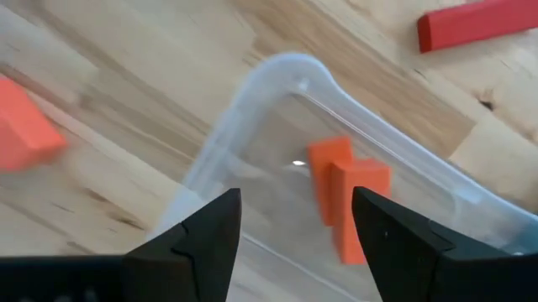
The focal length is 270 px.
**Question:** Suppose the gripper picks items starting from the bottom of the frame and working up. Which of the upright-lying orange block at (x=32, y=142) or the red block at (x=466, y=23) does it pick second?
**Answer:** the red block

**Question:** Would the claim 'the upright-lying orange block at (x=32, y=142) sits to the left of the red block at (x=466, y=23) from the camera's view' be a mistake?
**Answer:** no

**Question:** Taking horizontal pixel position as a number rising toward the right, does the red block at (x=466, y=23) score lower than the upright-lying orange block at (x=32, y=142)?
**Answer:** no

